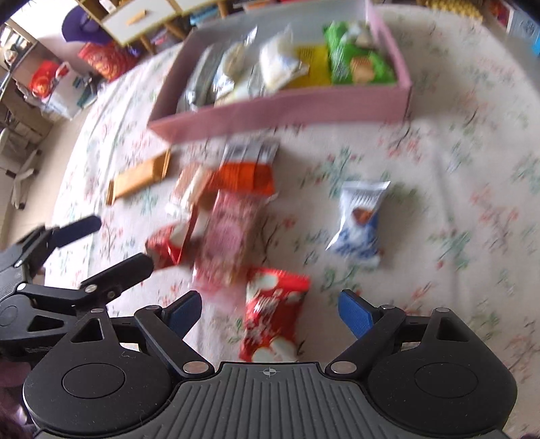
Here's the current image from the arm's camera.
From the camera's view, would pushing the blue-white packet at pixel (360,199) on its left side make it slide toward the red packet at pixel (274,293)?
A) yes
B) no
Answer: B
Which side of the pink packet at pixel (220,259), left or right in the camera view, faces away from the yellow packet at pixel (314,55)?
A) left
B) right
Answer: A
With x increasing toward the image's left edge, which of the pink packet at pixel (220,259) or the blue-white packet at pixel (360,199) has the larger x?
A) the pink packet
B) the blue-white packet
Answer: A
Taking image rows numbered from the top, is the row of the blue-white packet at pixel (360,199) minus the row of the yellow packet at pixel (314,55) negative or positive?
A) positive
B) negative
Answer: A
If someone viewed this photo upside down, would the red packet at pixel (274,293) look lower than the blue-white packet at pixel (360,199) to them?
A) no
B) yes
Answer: A
